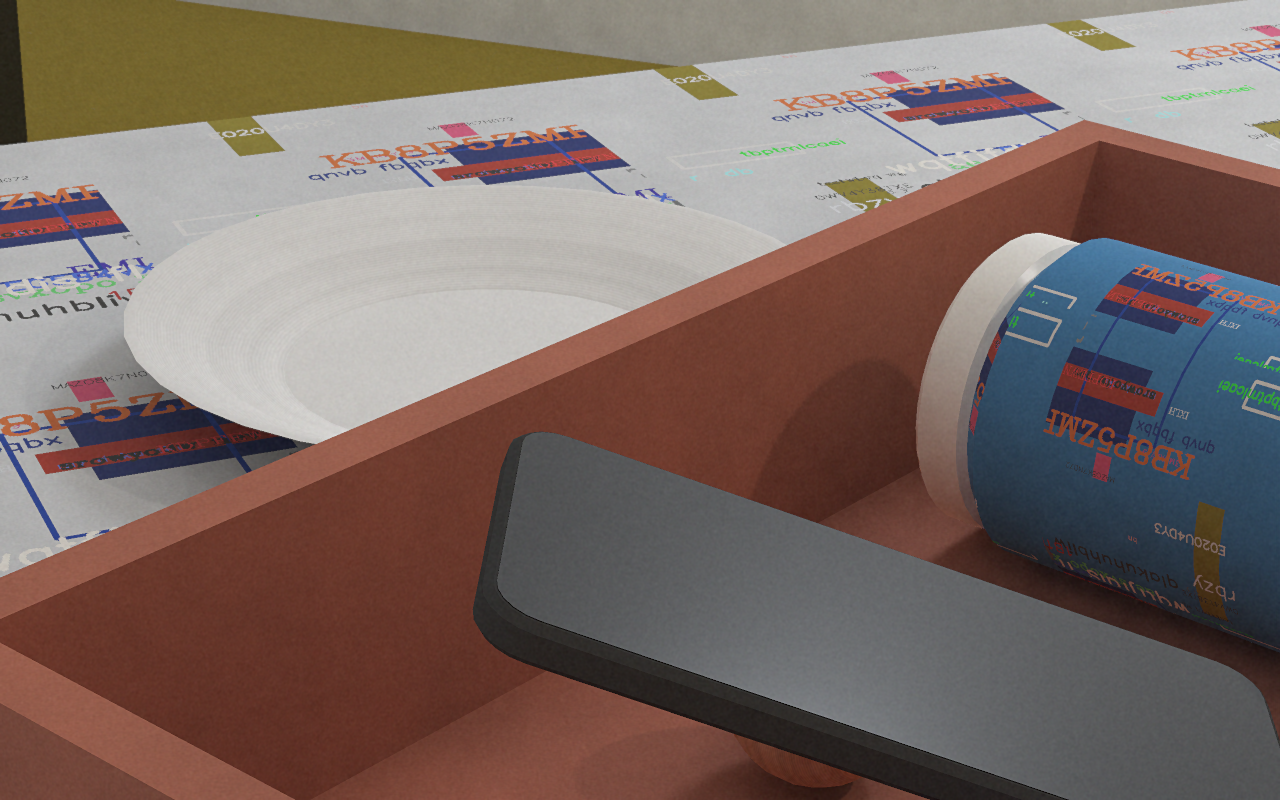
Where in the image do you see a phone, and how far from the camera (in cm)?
(847, 644), 47.3 cm

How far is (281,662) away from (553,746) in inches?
2.77

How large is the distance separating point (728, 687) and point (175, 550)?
0.126 meters

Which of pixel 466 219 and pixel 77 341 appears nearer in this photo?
pixel 77 341

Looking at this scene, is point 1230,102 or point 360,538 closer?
point 360,538

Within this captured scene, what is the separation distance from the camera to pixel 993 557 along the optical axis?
2.209 ft

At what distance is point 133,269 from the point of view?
0.849 m

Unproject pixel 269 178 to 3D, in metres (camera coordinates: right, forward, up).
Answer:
(-0.126, 0.928, 0.076)

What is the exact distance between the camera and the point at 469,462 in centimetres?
57.6

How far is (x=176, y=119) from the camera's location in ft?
11.342

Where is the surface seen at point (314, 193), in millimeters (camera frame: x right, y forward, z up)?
(-109, 915, 69)

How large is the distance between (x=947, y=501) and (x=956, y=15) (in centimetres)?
293.9

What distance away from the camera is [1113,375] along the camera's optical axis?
2.014 ft

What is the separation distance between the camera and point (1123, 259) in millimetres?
639

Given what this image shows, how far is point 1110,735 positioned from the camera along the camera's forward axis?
1.567ft

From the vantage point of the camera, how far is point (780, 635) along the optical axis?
0.467m

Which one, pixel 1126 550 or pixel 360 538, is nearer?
pixel 360 538

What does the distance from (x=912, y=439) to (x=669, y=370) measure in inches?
4.46
